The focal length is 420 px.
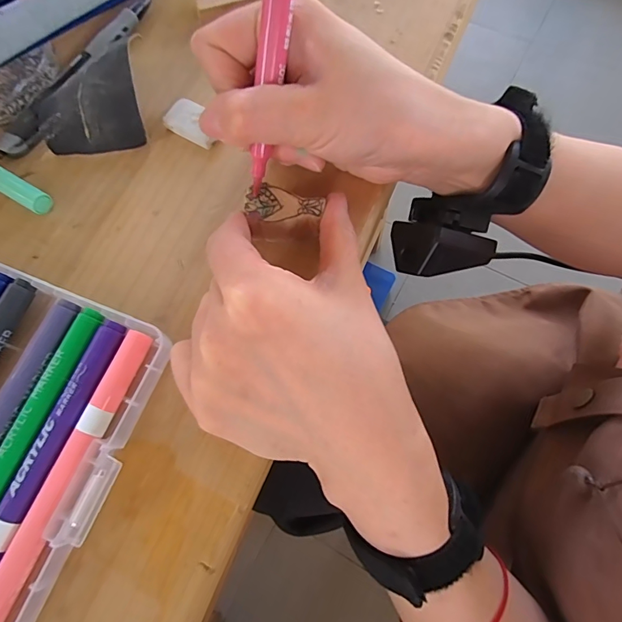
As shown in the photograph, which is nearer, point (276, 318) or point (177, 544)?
point (276, 318)

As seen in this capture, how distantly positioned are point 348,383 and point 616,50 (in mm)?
1257

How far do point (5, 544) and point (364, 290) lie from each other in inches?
7.15

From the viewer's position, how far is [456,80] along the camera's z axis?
1.00m

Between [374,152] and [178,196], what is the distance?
0.363 feet

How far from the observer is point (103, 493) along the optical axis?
0.17 m

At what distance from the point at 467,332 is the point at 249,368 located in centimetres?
27.6

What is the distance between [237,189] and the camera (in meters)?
0.23

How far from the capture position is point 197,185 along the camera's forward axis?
0.23 meters

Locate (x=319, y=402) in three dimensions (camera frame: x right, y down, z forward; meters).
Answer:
(0.003, 0.034, 0.160)

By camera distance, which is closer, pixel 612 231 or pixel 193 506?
pixel 193 506

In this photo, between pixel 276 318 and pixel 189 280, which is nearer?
pixel 276 318

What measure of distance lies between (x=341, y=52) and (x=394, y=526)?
19.1cm

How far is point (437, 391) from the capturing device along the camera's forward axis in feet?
1.07

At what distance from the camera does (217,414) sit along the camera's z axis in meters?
0.17

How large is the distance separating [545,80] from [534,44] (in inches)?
3.89

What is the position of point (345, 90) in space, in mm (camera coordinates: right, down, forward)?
(13, -87, 167)

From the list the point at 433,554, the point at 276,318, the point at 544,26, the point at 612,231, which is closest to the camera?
the point at 276,318

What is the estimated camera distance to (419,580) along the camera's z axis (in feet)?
0.58

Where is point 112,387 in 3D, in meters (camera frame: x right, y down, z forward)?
(-0.089, 0.034, 0.189)

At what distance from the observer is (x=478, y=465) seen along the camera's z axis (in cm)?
31.8

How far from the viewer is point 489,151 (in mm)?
197

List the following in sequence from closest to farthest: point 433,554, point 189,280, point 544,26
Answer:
point 433,554
point 189,280
point 544,26
